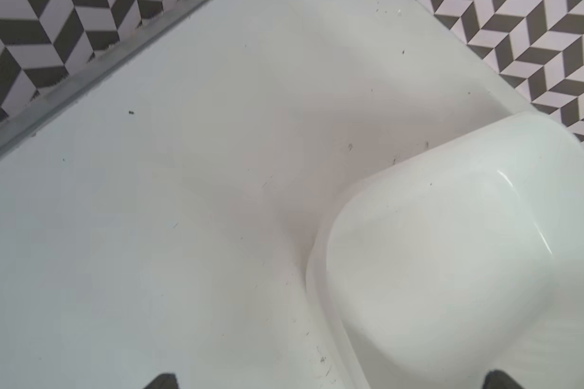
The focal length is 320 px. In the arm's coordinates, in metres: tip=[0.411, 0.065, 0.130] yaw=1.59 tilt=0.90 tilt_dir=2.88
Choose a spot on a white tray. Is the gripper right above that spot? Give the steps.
White tray: at (473, 264)
Going straight down, the gripper lands at: (252, 355)
Error right in the picture ≈ 0.177 m
Error up in the picture ≈ 0.062 m
Picture right, in the arm's axes = (cos(yaw), sin(yaw)) = (cos(1.59), sin(1.59)) = (-0.019, 1.000)
Picture up, in the arm's axes = (-sin(yaw), cos(yaw)) = (-1.000, -0.019)
Move = error right × picture right + error up × picture up = 0.177 × (-0.019, 1.000) + 0.062 × (-1.000, -0.019) = (-0.065, 0.176) m
New position = tip + move = (0.411, 0.065) + (-0.065, 0.176) = (0.346, 0.241) m
Distance to move = √((-0.065)² + 0.176²) = 0.188 m
Lined up (within 0.02 m)? 0.188 ≥ 0.02, so no
